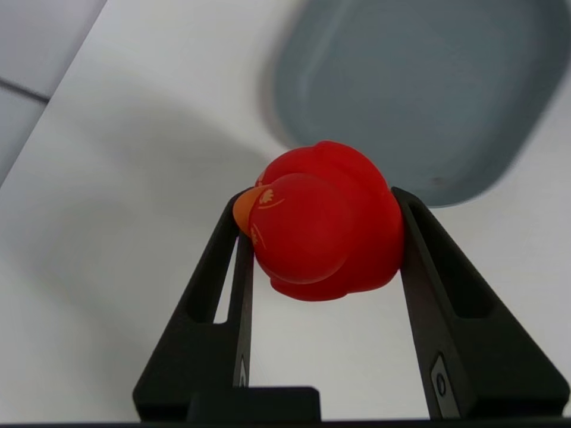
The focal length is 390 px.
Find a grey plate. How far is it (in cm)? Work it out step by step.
Position in the image: (417, 79)
Endpoints: (275, 103), (546, 103)
Size in pixels = 546 - 275 = 271 px
True size ≈ 15.1 cm
Distance = focal length * true size / size in pixels = 390 * 15.1 / 271 = 21.7 cm
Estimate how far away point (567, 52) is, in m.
0.200
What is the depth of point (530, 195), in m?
0.206
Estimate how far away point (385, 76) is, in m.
0.223
